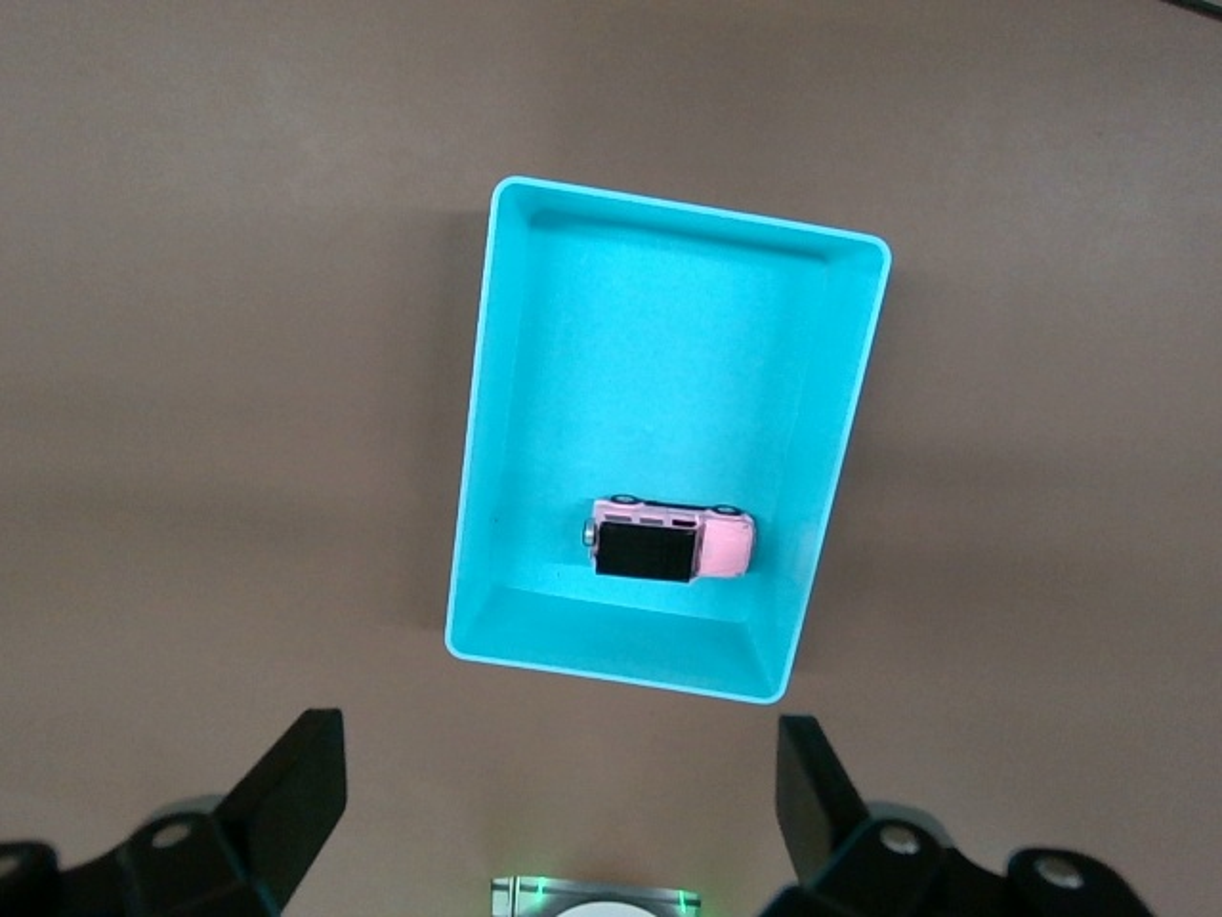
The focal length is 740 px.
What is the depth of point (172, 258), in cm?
52.9
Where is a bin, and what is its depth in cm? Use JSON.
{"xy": [669, 344], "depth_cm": 53.3}
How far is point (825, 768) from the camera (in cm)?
12.4
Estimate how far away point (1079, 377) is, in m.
0.531
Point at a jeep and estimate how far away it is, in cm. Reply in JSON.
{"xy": [669, 545], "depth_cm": 52.6}
